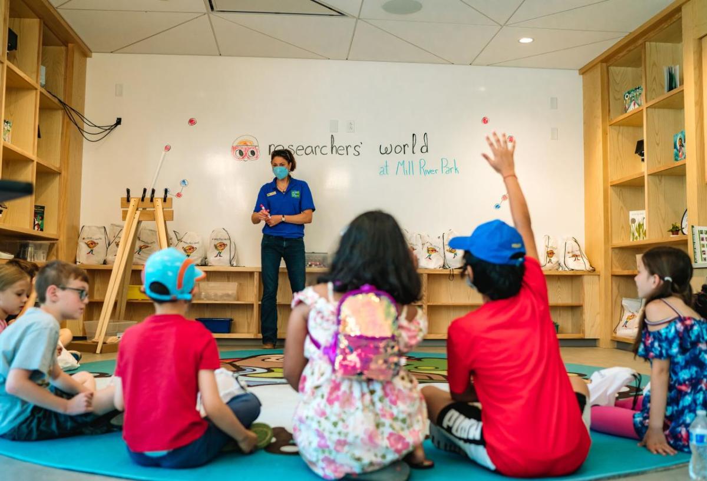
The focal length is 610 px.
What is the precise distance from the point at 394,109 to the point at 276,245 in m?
1.78

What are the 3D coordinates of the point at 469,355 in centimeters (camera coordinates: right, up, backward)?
(32, -32, -168)

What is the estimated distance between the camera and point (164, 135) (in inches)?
216

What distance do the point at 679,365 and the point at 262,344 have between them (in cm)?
369

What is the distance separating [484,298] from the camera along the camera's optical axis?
70.4 inches

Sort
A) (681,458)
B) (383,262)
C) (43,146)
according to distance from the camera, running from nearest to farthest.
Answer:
(383,262) < (681,458) < (43,146)

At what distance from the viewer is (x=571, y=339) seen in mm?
5551

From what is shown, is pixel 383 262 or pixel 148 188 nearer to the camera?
pixel 383 262

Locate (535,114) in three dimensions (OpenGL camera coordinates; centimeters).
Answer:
(174, 121, -582)

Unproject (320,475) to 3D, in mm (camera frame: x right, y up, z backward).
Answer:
(-92, -649, -1674)

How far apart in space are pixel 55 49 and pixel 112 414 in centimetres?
413

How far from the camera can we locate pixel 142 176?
5438 millimetres

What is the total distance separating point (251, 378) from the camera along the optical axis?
338 centimetres

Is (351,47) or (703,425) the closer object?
(703,425)

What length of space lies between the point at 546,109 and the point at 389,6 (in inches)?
82.5

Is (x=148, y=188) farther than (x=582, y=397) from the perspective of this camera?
Yes

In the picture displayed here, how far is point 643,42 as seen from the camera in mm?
4902

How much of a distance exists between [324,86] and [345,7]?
1.14 meters

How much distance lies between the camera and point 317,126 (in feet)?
18.4

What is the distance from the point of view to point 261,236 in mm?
5492

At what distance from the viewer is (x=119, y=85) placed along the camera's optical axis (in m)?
5.48

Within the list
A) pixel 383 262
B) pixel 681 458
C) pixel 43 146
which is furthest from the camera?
pixel 43 146

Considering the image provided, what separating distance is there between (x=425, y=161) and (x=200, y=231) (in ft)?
7.10
